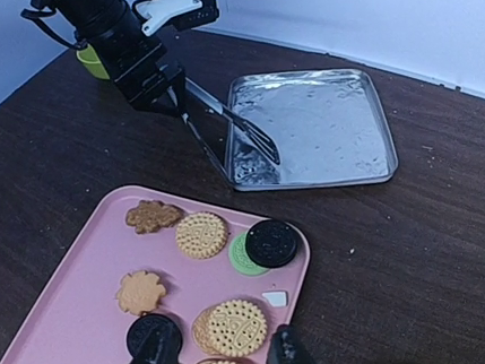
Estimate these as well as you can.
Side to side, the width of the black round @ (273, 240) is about 45 millimetres.
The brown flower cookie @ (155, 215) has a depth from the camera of 369 millimetres.
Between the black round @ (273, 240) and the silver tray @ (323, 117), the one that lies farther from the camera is the silver tray.
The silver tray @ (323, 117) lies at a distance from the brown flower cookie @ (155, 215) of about 229 millimetres.
